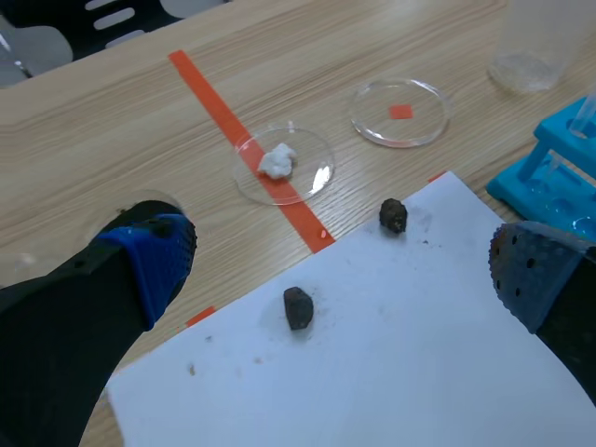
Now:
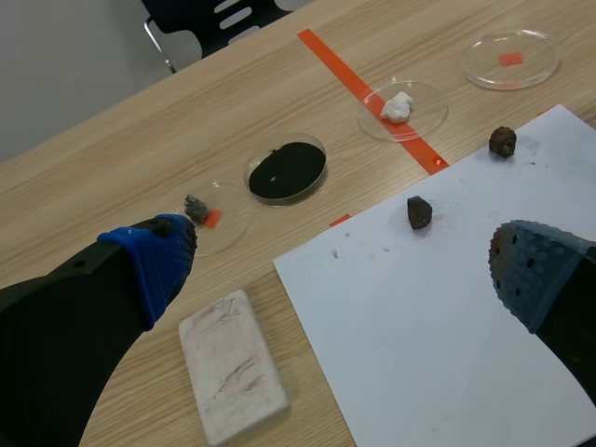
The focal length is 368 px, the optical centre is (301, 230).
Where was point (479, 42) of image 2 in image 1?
[368, 88]
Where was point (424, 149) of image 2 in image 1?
[307, 217]
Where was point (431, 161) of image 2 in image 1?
[315, 234]
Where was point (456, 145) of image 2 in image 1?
[344, 214]
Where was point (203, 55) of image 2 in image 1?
[73, 58]
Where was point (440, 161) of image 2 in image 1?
[324, 234]
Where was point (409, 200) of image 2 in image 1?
[286, 293]
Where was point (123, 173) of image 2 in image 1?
out of view
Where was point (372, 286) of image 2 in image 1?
[237, 415]
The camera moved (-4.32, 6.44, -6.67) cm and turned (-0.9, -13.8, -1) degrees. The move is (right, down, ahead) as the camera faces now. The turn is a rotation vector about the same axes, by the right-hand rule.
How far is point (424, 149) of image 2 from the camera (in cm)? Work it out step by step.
Match in image 1: (307, 217)
Lens distortion: small
Corrected for the turn = (307, 217) rotated by (0.9, 13.8, 1) degrees = (398, 212)
Disparity in y = 212 - 149 = 63 px
Pixels from centre = 212 - 230 = -18 px
Depth = (focal length · move down - pixels from centre · move ahead) / disparity = (368 · 6.44 - (-18) · (-6.67)) / 63 = (2369.92 - 120.06) / 63 = 2249.86 / 63 = 35.7 cm
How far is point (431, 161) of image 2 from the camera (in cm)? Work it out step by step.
Match in image 1: (315, 234)
Lens distortion: small
Corrected for the turn = (315, 234) rotated by (0.9, 13.8, 1) degrees = (406, 229)
Disparity in y = 229 - 161 = 68 px
Pixels from centre = 229 - 230 = -1 px
Depth = (focal length · move down - pixels from centre · move ahead) / disparity = (368 · 6.44 - (-1) · (-6.67)) / 68 = (2369.92 - 6.67) / 68 = 2363.25 / 68 = 34.8 cm
